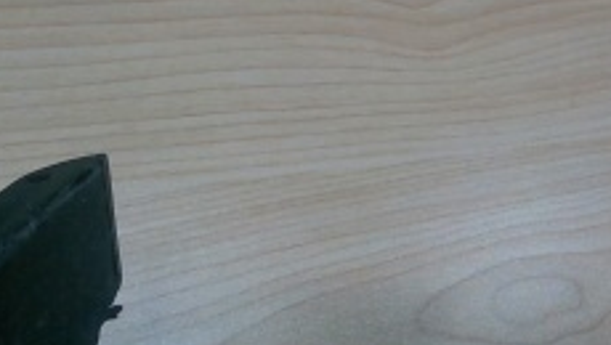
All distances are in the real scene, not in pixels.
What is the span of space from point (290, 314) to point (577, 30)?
0.16 m

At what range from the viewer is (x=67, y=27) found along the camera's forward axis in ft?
0.60

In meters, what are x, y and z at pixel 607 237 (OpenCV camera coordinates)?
(0.081, 0.018, 0.151)

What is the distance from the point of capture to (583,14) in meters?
0.22

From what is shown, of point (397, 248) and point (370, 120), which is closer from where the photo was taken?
point (397, 248)

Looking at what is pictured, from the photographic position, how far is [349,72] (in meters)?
0.18

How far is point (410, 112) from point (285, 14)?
60 millimetres

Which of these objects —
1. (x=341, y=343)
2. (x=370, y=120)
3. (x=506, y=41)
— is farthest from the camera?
(x=506, y=41)

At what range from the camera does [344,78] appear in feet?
0.60

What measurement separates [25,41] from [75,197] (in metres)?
0.12

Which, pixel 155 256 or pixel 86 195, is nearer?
pixel 86 195

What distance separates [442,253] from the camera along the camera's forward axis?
0.468 feet

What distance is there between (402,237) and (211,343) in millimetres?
53

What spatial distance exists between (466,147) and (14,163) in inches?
4.79

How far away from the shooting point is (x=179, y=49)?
0.599 ft

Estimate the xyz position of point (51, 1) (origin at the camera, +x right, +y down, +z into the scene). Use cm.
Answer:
(-8.3, -5.6, 19.1)

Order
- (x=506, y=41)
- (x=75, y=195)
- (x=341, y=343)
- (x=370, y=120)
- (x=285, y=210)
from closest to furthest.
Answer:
(x=75, y=195)
(x=341, y=343)
(x=285, y=210)
(x=370, y=120)
(x=506, y=41)

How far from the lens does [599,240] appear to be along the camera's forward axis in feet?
0.49

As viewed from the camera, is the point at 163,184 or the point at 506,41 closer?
the point at 163,184

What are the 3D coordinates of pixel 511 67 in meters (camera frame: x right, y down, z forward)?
(0.072, -0.036, 0.196)

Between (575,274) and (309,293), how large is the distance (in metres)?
0.07

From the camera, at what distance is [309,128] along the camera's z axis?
16.6 cm

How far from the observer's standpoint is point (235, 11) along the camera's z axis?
0.20m
